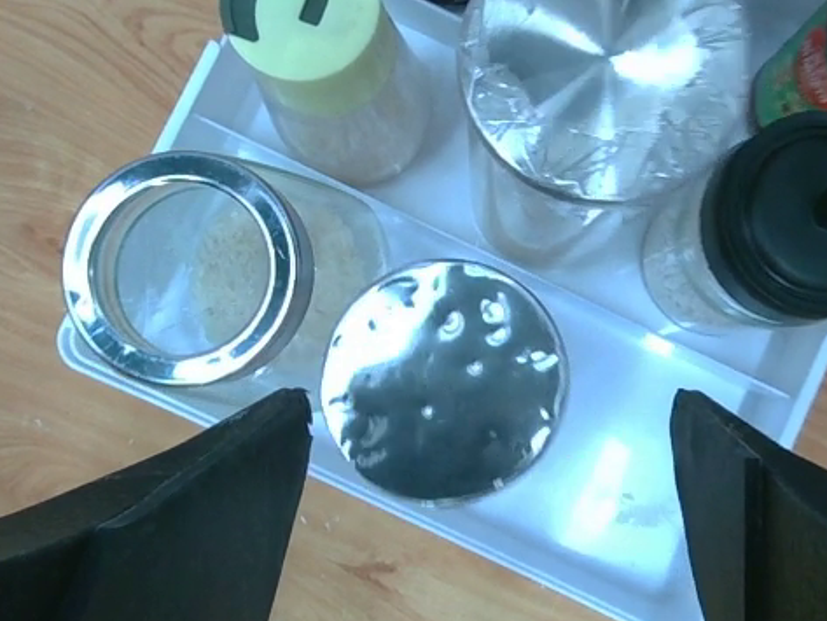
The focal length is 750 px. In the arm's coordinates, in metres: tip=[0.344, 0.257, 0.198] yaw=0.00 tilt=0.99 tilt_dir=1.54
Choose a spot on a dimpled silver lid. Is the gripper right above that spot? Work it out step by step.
Dimpled silver lid: pixel (444, 366)
Spot straight below the gripper: (487, 408)
Gap right in the image ≈ -0.009 m
Gap up in the image ≈ 0.009 m
Image right, in the arm's axes = (cos(yaw), sin(yaw)) = (cos(0.00), sin(0.00)) = (1.000, 0.000)
Image up, in the arm's axes = (-sin(yaw), cos(yaw)) = (0.000, 1.000)
Move = gap right × image right + gap up × image up = -0.009 × (1.000, 0.000) + 0.009 × (0.000, 1.000) = (-0.009, 0.009) m
Goal = tip + move = (0.344, 0.257) + (-0.009, 0.009) = (0.335, 0.266) m
Distance to move = √((-0.009)² + 0.009²) = 0.013 m
Lined up (within 0.02 m)? 0.013 < 0.02, so yes
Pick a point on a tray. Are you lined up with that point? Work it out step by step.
Tray: pixel (577, 525)
Spot straight below the gripper: (487, 408)
Gap right in the image ≈ 0.040 m
Gap up in the image ≈ -0.051 m
Image right, in the arm's axes = (cos(yaw), sin(yaw)) = (cos(0.00), sin(0.00)) = (1.000, 0.000)
Image up, in the arm's axes = (-sin(yaw), cos(yaw)) = (0.000, 1.000)
Move = gap right × image right + gap up × image up = 0.040 × (1.000, 0.000) + (-0.051) × (0.000, 1.000) = (0.040, -0.051) m
Goal = tip + move = (0.344, 0.257) + (0.040, -0.051) = (0.384, 0.206) m
Distance to move = √(0.040² + (-0.051)²) = 0.065 m
Lined up (within 0.02 m)? 0.065 ≥ 0.02, so no
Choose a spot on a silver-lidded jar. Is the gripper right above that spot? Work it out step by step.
Silver-lidded jar: pixel (222, 258)
Spot straight below the gripper: (487, 408)
Gap right in the image ≈ -0.077 m
Gap up in the image ≈ 0.043 m
Image right, in the arm's axes = (cos(yaw), sin(yaw)) = (cos(0.00), sin(0.00)) = (1.000, 0.000)
Image up, in the arm's axes = (-sin(yaw), cos(yaw)) = (0.000, 1.000)
Move = gap right × image right + gap up × image up = -0.077 × (1.000, 0.000) + 0.043 × (0.000, 1.000) = (-0.077, 0.043) m
Goal = tip + move = (0.344, 0.257) + (-0.077, 0.043) = (0.267, 0.300) m
Distance to move = √((-0.077)² + 0.043²) = 0.088 m
Lined up (within 0.02 m)? 0.088 ≥ 0.02, so no
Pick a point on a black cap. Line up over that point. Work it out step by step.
Black cap: pixel (810, 210)
Spot straight below the gripper: (487, 408)
Gap right in the image ≈ 0.094 m
Gap up in the image ≈ 0.057 m
Image right, in the arm's axes = (cos(yaw), sin(yaw)) = (cos(0.00), sin(0.00)) = (1.000, 0.000)
Image up, in the arm's axes = (-sin(yaw), cos(yaw)) = (0.000, 1.000)
Move = gap right × image right + gap up × image up = 0.094 × (1.000, 0.000) + 0.057 × (0.000, 1.000) = (0.094, 0.057) m
Goal = tip + move = (0.344, 0.257) + (0.094, 0.057) = (0.438, 0.314) m
Distance to move = √(0.094² + 0.057²) = 0.110 m
Lined up before moving (within 0.02 m)? 0.110 ≥ 0.02, so no
